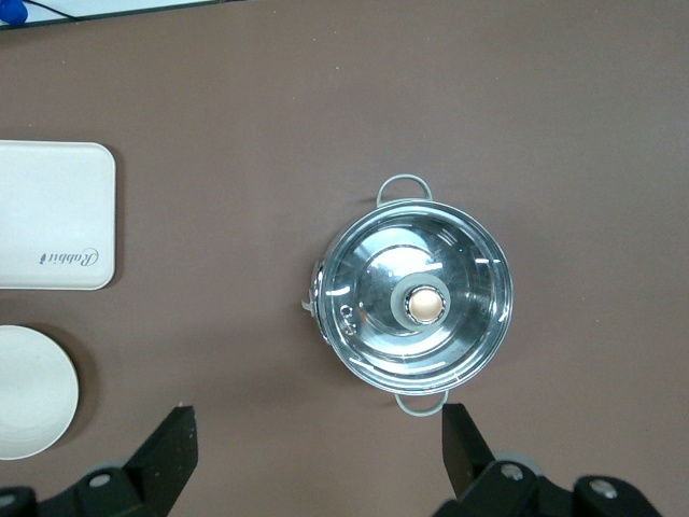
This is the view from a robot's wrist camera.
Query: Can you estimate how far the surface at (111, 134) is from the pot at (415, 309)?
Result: approx. 52.6 cm
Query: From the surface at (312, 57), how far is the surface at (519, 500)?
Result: approx. 65.9 cm
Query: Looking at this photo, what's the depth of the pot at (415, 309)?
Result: approx. 46.2 cm
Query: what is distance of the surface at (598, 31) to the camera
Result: approx. 64.6 cm
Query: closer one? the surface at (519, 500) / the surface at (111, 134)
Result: the surface at (519, 500)
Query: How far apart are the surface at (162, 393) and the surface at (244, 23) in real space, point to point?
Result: approx. 58.3 cm
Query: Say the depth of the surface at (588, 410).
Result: approx. 66.2 cm
